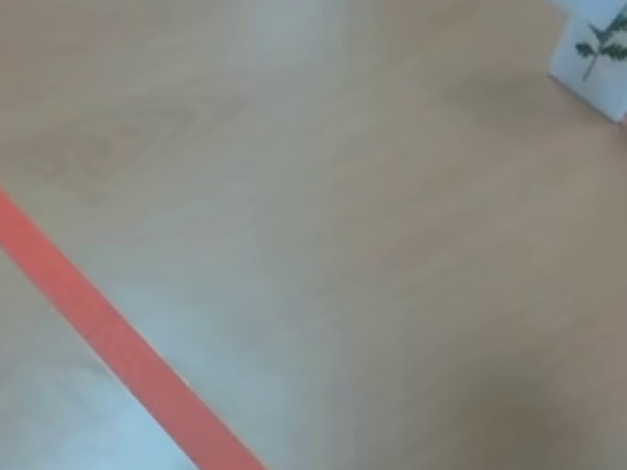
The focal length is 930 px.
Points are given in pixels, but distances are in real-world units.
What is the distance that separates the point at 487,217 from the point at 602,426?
120 millimetres

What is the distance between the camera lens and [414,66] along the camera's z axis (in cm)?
53.3

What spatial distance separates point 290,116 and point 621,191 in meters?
0.17

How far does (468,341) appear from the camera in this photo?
38.2 cm

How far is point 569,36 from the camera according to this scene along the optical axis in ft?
1.84

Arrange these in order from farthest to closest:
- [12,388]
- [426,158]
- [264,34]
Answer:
[264,34]
[426,158]
[12,388]

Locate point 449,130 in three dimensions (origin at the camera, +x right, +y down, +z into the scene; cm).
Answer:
(6.9, -5.3, 49.2)

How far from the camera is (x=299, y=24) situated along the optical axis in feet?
1.77

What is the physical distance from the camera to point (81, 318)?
0.35 metres

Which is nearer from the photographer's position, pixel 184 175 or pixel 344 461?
pixel 344 461

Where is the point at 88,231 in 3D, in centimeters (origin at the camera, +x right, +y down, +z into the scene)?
(-9.6, -0.2, 38.9)

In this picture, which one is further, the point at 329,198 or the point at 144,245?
the point at 329,198

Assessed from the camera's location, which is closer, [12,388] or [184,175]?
[12,388]

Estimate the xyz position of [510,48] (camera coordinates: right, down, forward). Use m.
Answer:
(0.115, -0.109, 0.574)

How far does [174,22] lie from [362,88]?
111 millimetres

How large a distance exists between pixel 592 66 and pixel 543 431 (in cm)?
26.6

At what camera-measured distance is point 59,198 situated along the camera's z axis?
0.40m

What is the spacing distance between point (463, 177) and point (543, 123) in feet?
0.26

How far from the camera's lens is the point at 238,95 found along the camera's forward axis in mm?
479

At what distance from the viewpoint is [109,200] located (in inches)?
15.94

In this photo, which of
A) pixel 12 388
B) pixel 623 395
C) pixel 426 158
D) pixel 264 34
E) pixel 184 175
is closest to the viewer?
pixel 12 388

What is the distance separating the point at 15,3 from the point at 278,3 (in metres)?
0.15

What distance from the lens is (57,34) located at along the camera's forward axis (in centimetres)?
49.3
